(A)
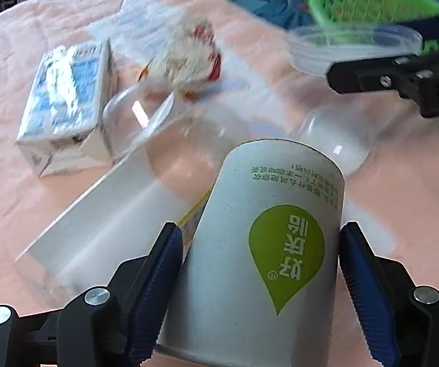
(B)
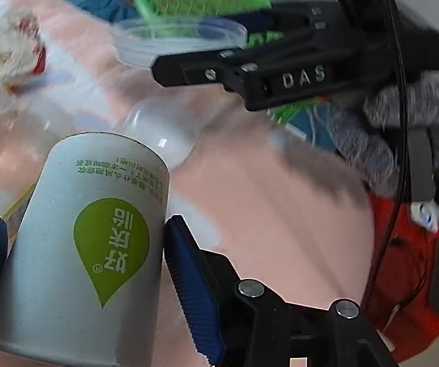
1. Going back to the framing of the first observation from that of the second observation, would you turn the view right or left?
left
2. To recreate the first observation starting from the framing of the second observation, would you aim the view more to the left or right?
left
